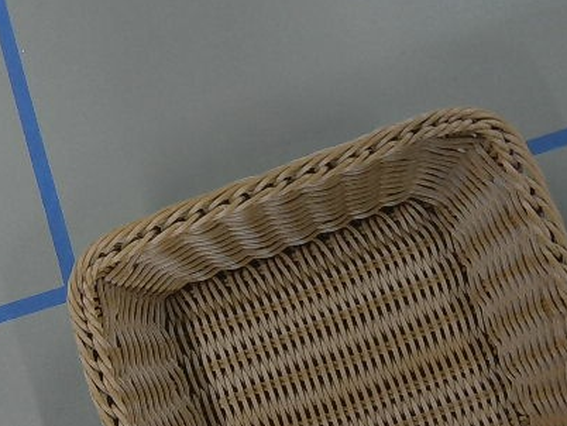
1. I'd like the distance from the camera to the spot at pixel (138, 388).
33.2cm
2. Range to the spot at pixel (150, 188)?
40.2cm
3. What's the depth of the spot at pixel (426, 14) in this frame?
42.2cm
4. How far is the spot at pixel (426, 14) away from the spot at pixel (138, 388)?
28.6cm
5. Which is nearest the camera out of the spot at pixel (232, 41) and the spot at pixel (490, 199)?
the spot at pixel (490, 199)
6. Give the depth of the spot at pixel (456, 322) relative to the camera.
37.1cm
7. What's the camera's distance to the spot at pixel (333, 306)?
37.4cm
